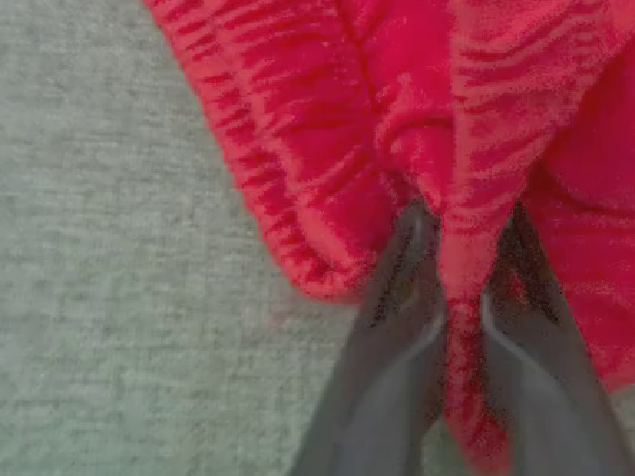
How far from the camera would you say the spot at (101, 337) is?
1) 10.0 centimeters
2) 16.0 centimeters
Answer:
1)
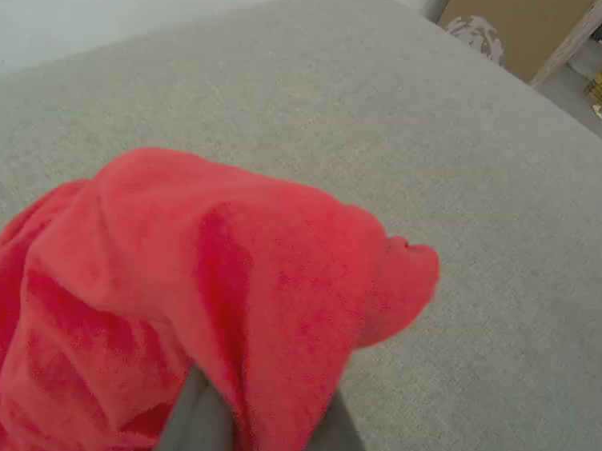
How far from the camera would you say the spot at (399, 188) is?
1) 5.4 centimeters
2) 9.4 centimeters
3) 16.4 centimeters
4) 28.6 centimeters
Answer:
4)
